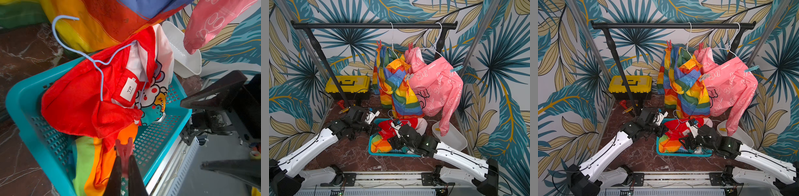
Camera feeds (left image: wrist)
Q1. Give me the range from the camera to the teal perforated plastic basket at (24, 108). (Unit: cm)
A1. 15.9 cm

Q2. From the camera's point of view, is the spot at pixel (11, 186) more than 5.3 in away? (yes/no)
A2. yes

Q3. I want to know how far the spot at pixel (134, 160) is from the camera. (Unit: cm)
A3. 8.6 cm

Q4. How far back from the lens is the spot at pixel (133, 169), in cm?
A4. 7.6 cm

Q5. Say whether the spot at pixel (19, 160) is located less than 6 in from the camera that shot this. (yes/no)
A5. no

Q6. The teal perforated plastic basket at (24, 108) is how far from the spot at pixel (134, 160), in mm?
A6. 183 mm

